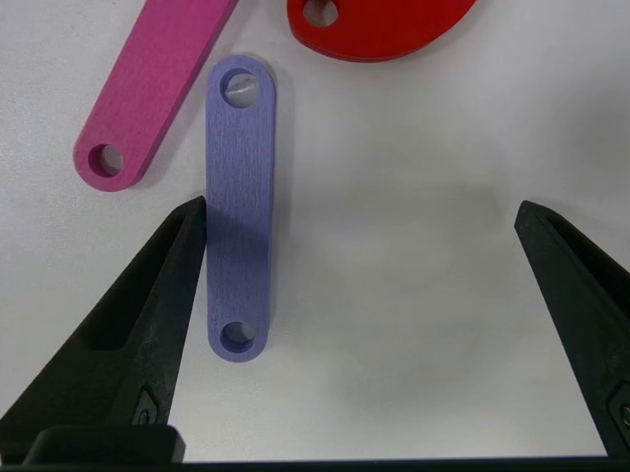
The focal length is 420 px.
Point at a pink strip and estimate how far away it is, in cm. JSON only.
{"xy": [173, 35], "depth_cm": 10.4}
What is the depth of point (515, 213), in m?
0.125
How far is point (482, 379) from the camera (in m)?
0.136
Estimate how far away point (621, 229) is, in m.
0.127
